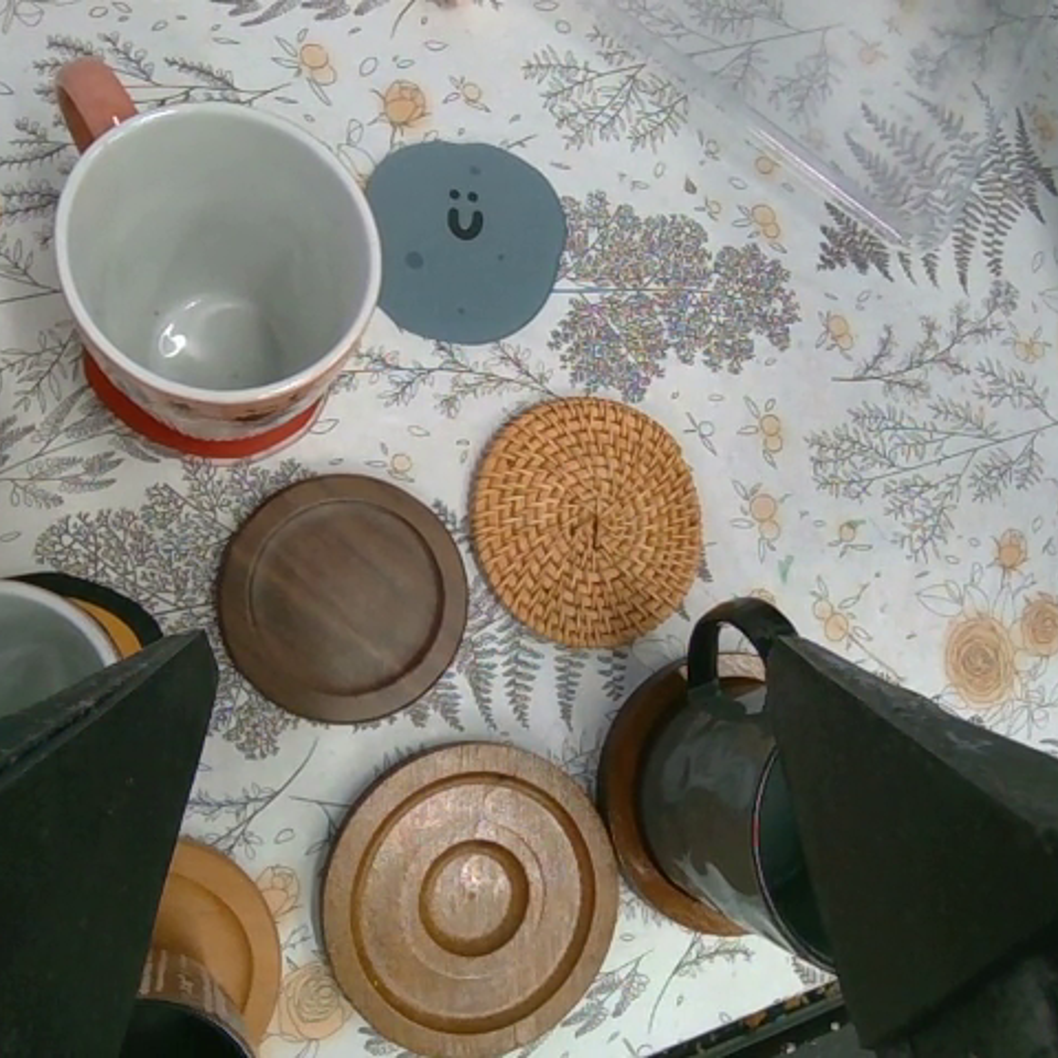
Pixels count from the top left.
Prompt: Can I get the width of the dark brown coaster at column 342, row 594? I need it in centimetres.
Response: About 8.8 cm

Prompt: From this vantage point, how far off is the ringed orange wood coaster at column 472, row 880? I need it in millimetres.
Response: About 344 mm

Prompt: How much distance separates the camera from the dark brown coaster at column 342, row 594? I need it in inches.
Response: About 13.4 in

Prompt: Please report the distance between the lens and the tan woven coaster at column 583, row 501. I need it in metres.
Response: About 0.373 m

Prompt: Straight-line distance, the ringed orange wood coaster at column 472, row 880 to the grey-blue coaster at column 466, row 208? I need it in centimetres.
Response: About 25.9 cm

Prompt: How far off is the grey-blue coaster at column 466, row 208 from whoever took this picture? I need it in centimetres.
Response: About 37.8 cm

